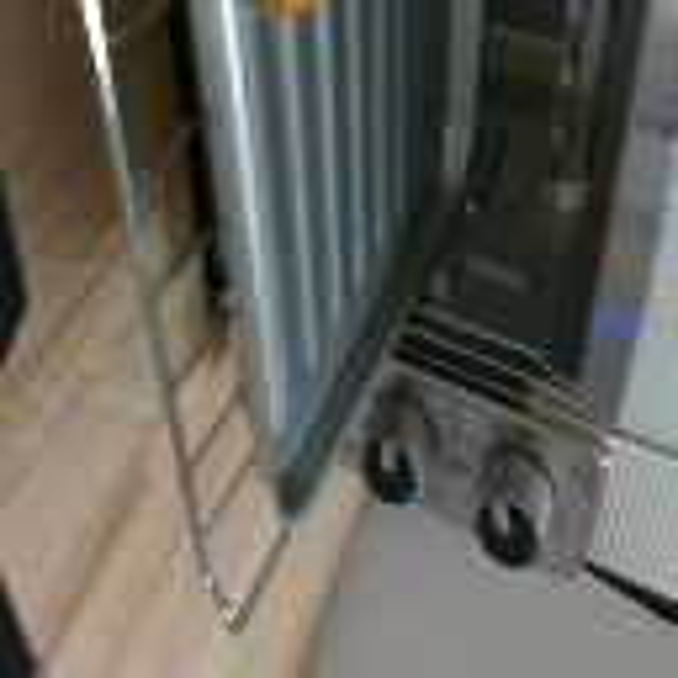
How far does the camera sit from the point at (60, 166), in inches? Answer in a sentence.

The depth of the point at (60, 166) is 10in.

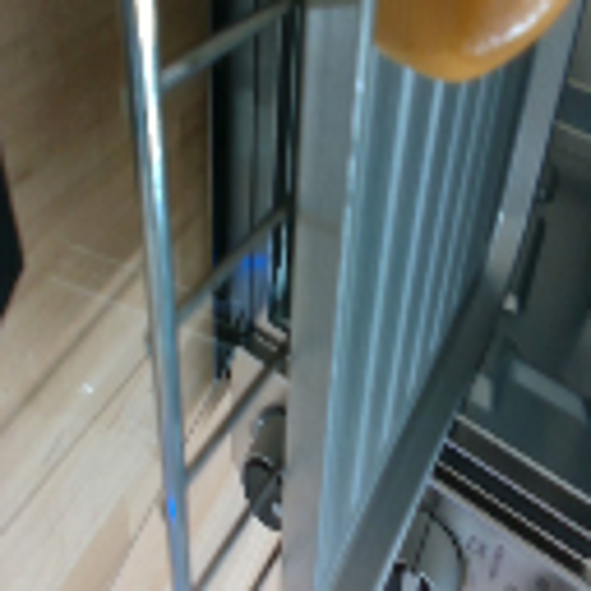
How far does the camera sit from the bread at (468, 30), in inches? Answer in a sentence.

The depth of the bread at (468, 30) is 3in.

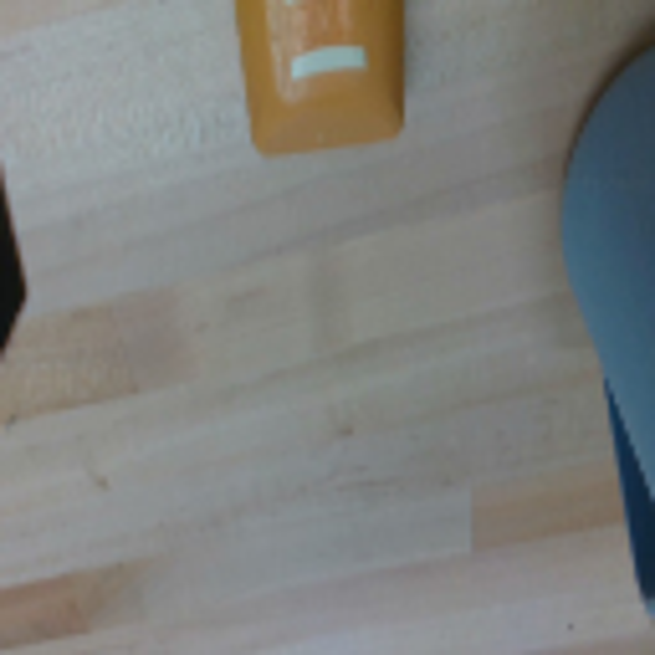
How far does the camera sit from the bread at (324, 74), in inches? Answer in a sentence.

The depth of the bread at (324, 74) is 6in.

